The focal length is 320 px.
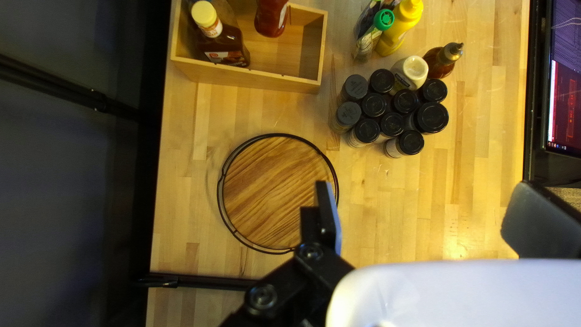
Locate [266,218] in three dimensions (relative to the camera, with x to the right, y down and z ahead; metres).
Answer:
(-0.046, 0.100, 0.646)

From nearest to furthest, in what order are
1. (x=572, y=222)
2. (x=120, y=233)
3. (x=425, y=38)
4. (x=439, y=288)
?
(x=439, y=288)
(x=572, y=222)
(x=425, y=38)
(x=120, y=233)

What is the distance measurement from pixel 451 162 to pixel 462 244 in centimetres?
17.3

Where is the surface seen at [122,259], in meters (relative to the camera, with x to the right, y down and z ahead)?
(-0.428, 0.231, 0.815)

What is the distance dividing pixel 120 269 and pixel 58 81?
0.471 meters

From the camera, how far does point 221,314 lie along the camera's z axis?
66.6 cm

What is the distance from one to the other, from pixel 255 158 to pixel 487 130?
48.8cm

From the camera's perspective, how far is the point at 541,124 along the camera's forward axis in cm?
65.3

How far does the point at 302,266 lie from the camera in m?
0.101

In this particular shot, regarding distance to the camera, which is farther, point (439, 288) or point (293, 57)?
point (293, 57)

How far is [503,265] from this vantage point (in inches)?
3.14

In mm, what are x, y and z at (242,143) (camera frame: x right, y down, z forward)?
(-97, -54, 665)

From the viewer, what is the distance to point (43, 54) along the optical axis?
570mm

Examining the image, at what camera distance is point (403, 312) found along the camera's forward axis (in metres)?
0.069

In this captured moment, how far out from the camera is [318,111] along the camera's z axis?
0.675m

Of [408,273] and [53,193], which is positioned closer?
[408,273]

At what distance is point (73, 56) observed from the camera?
0.639 m

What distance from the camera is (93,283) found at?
28.18 inches

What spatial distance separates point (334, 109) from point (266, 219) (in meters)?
0.270

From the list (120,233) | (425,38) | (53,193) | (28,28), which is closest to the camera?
(28,28)

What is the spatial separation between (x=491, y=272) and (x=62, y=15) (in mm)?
783

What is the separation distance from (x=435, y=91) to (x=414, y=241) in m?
0.307

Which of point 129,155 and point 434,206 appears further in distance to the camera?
point 129,155
